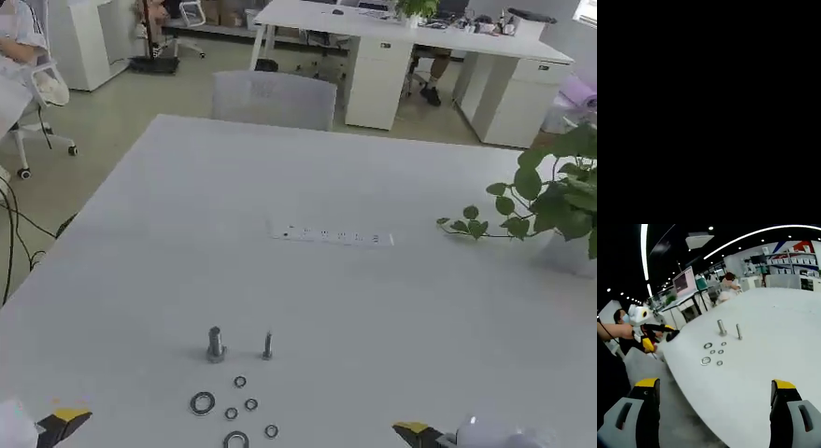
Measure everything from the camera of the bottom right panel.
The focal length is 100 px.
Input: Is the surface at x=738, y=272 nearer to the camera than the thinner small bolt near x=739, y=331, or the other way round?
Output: The thinner small bolt near x=739, y=331
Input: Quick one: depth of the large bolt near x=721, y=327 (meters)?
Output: About 0.385 m
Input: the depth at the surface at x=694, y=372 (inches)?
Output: About 11.3 in
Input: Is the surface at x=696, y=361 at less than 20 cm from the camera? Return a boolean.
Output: False
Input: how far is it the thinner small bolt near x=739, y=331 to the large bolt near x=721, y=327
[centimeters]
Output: About 8.1 cm
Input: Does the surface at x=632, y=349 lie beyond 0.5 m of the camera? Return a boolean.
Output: False
